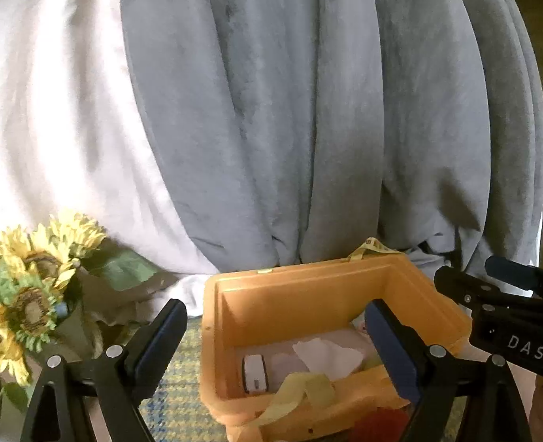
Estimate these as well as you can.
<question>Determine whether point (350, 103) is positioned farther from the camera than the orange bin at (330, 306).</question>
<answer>No</answer>
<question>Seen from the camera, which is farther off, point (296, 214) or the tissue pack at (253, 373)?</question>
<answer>Point (296, 214) is further away.</answer>
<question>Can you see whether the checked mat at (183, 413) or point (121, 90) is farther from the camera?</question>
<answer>Point (121, 90) is farther.</answer>
